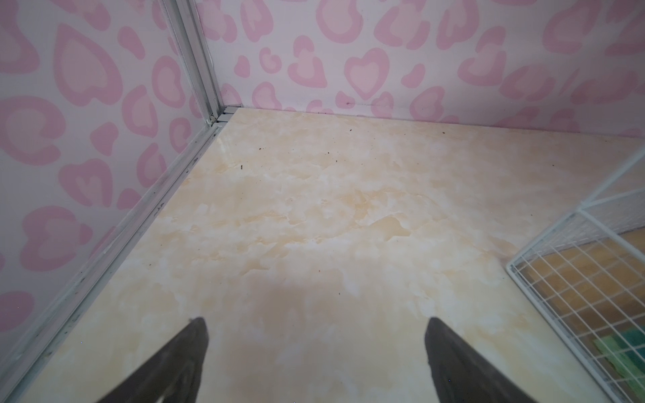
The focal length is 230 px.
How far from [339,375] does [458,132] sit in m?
0.367

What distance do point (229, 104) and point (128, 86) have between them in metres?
0.183

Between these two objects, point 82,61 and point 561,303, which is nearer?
point 561,303

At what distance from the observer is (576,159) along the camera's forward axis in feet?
1.042

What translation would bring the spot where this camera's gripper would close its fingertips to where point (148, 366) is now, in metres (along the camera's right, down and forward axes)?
(-0.049, -0.004, -0.026)

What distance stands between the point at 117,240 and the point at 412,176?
1.288ft

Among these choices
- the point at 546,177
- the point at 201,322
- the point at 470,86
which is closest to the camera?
the point at 201,322

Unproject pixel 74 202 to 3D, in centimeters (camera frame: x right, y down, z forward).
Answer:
(-27.0, 0.2, 25.3)

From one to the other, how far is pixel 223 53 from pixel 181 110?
0.395 feet

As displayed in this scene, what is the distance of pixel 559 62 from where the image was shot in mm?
332

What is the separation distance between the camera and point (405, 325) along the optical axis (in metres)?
0.185

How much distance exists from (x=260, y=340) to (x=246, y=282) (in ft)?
0.161

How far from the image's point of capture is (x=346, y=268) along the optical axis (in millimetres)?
218

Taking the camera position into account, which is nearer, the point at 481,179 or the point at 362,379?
the point at 362,379

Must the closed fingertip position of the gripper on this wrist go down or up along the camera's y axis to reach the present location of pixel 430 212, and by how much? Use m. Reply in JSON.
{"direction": "up", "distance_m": 0.039}

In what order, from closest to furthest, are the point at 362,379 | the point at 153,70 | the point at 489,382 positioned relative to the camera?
1. the point at 489,382
2. the point at 362,379
3. the point at 153,70

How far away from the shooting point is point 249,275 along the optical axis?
0.703ft

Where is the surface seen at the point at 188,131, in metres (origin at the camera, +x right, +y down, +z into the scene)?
(-0.233, -0.121, 0.420)

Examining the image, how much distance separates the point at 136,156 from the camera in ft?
1.060

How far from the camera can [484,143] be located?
34.3 cm

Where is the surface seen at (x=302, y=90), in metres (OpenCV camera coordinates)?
(-0.021, -0.192, 0.419)

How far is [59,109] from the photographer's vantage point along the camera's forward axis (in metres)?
0.233

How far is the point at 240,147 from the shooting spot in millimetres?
345

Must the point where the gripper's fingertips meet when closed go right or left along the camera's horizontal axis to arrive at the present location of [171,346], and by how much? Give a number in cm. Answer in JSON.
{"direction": "left", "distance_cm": 4.7}

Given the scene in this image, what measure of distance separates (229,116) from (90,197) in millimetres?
243

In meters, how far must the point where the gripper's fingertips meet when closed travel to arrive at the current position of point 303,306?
0.108

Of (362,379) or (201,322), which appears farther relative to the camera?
(362,379)
